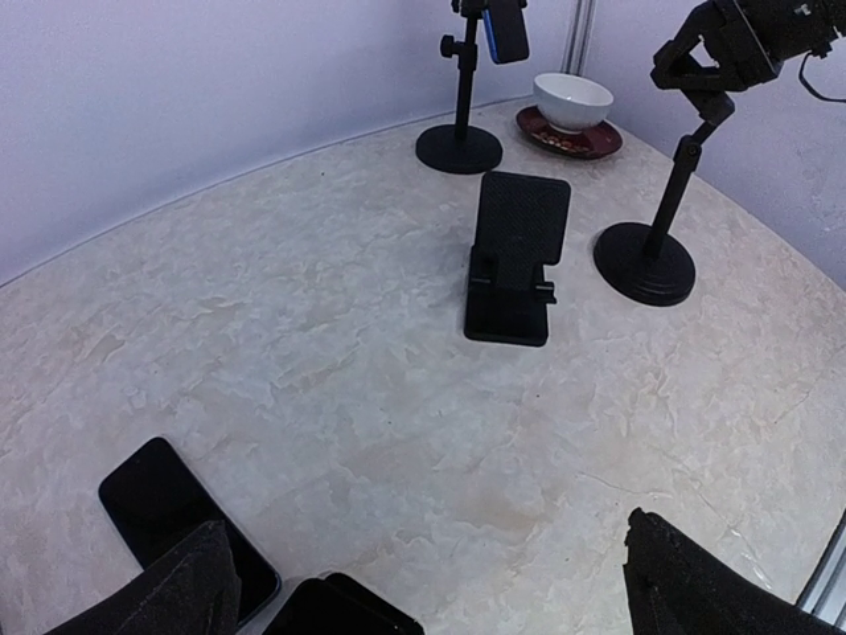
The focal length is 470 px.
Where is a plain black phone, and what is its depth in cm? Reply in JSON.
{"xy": [500, 33], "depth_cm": 40.9}
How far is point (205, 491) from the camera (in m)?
0.28
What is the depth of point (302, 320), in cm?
39.0
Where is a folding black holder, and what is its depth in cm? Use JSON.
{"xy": [521, 221], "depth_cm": 34.0}
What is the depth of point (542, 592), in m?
0.25
